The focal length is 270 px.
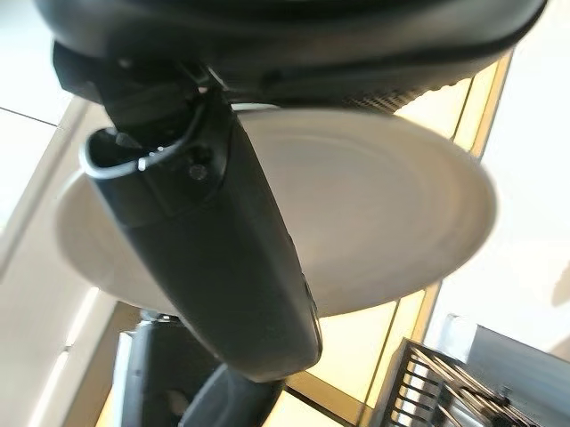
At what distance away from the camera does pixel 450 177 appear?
115 millimetres

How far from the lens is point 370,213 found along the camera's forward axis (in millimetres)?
157

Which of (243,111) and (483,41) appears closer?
(483,41)

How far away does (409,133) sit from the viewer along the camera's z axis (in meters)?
0.089

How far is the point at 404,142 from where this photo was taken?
9.5 centimetres

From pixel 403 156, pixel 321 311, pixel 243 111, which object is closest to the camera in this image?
pixel 243 111

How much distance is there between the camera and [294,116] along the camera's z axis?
0.076m

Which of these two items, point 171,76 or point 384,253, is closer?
point 171,76

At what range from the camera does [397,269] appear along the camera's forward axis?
7.49 inches

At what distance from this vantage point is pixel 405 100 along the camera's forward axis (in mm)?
70

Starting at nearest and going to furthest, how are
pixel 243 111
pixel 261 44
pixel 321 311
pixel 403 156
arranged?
1. pixel 261 44
2. pixel 243 111
3. pixel 403 156
4. pixel 321 311

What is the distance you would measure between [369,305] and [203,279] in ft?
0.579

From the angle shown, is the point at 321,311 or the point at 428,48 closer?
the point at 428,48

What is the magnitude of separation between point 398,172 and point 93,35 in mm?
113

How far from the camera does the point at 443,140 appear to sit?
0.301ft

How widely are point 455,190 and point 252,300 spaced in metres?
0.109

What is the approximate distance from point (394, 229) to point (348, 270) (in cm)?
4.9

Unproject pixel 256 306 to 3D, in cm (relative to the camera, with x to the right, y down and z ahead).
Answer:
(-0.7, 2.2, 7.0)

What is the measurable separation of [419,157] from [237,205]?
0.265ft

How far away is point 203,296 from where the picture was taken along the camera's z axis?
0.218 feet

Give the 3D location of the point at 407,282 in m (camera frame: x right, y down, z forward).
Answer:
(0.089, 0.043, 0.195)

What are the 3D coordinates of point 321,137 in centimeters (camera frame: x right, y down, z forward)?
(1.3, -3.1, 9.7)

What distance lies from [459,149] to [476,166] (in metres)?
0.017
